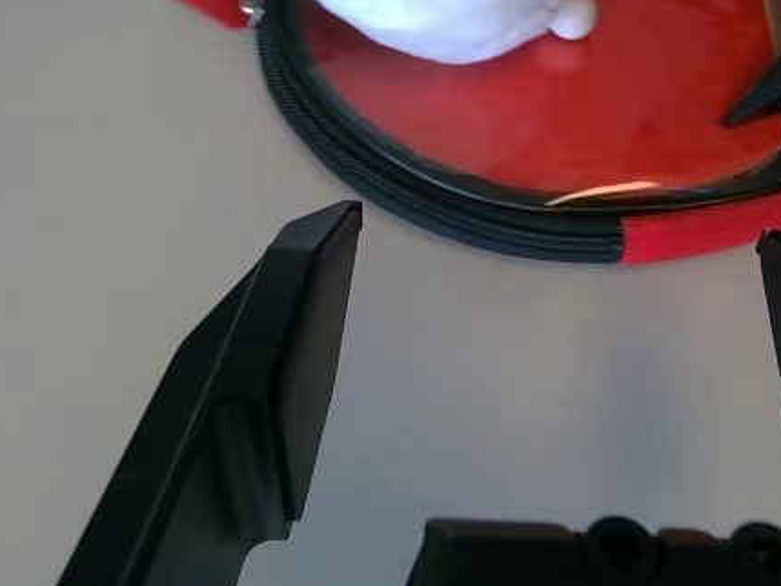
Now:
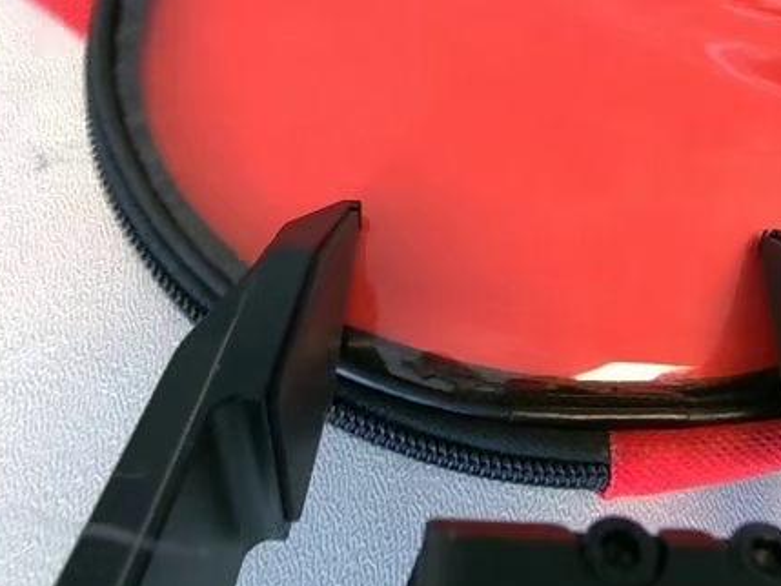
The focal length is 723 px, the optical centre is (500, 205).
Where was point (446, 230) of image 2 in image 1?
[541, 120]
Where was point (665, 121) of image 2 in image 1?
[687, 65]
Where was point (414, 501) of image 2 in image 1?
[511, 279]
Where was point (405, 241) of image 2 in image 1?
[515, 124]
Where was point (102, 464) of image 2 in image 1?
hidden
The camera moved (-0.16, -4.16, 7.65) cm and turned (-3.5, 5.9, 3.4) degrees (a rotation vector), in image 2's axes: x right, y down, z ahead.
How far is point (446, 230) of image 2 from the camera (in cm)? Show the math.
Same point in image 1: (541, 120)
Lens distortion: small
Corrected for the turn = (541, 120) rotated by (3.5, -5.9, -3.4) degrees = (460, 75)
Parallax in y = 75 − 230 = -155 px
Pixels from centre = 75 − 205 = -130 px
Depth = (focal length × move down − pixels from centre × move ahead) ÷ parallax = (723 × (-4.16) − (-130) × 7.65) ÷ (-155) = (-3007.68 − (-994.5)) ÷ (-155) = -2013.18 ÷ (-155) = 13.0 cm
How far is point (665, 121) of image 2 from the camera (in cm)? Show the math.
Same point in image 1: (687, 65)
Lens distortion: small
Corrected for the turn = (687, 65) rotated by (3.5, -5.9, -3.4) degrees = (602, 13)
Parallax in y = 13 − 121 = -108 px
Pixels from centre = 13 − 205 = -192 px
Depth = (focal length × move down − pixels from centre × move ahead) ÷ parallax = (723 × (-4.16) − (-192) × 7.65) ÷ (-108) = (-3007.68 − (-1468.8)) ÷ (-108) = -1538.88 ÷ (-108) = 14.2 cm
